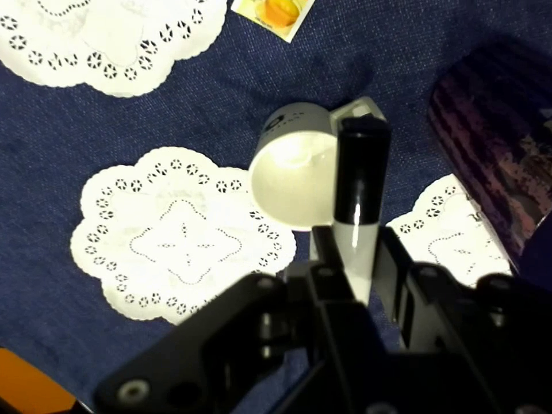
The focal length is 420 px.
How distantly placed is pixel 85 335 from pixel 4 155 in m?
0.291

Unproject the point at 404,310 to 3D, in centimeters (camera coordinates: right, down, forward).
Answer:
(4.1, 3.3, 13.4)

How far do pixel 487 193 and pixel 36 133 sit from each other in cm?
40.2

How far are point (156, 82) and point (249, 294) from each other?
1.037ft

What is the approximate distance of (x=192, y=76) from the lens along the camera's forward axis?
380mm

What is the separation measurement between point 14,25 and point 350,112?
11.56 inches

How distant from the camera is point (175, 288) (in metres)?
0.541

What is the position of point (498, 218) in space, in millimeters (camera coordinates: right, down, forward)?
(142, 8, 270)

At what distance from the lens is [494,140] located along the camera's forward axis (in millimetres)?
281

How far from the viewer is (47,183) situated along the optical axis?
448 millimetres

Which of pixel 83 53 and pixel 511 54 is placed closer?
pixel 511 54

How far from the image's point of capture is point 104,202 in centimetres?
46.1

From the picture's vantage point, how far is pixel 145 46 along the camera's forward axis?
36.4cm

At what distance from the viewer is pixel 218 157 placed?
1.406ft

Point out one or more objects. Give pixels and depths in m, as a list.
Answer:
- marker (360, 201): 0.157 m

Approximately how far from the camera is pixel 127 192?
1.487 ft

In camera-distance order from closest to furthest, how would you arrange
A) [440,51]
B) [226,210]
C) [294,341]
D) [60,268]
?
[294,341] < [440,51] < [226,210] < [60,268]

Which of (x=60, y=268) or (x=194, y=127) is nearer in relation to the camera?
(x=194, y=127)
